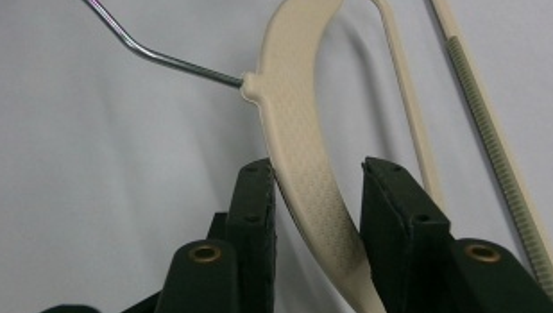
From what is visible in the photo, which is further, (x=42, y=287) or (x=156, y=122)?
(x=156, y=122)

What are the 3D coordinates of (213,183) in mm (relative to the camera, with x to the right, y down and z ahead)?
(-20, 9, 128)

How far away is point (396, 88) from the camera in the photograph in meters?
0.18

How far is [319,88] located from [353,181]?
0.05m

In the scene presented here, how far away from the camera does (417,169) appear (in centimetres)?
15.3

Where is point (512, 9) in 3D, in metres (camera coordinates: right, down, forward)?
(0.149, -0.093, 0.243)

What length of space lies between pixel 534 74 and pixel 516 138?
0.188ft

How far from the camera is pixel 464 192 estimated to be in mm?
155

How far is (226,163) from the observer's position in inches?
5.25

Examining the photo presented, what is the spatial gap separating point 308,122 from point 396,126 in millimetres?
82

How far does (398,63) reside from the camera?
18.2 cm

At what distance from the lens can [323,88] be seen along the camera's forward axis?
0.535 ft

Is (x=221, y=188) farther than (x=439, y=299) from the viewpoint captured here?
Yes

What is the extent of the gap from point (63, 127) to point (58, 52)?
3.2 cm

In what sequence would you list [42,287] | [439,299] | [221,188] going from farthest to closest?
[221,188]
[42,287]
[439,299]

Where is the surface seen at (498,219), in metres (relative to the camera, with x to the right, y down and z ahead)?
(0.089, 0.025, 0.152)

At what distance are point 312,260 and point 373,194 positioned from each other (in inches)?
1.37

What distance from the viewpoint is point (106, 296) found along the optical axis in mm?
104

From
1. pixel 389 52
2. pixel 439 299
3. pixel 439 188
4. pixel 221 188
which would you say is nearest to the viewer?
pixel 439 299

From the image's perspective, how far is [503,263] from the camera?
0.06 metres

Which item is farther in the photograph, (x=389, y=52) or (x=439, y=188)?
(x=389, y=52)

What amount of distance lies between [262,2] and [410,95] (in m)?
0.08

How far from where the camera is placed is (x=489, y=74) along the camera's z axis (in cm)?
20.1
